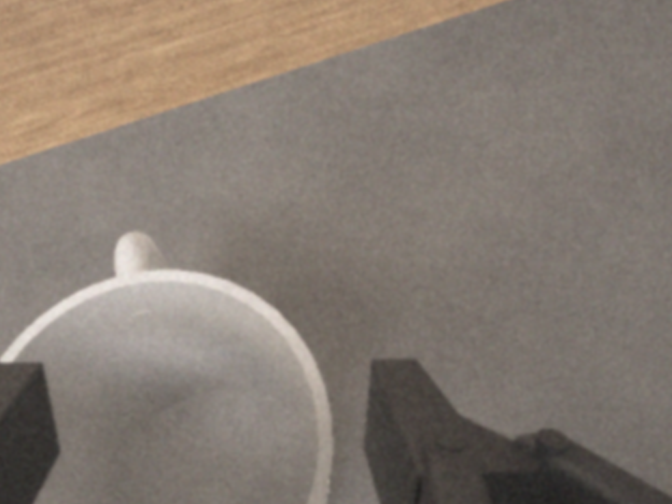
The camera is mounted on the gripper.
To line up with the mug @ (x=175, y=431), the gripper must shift left.
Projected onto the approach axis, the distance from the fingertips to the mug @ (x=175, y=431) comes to 9 centimetres.
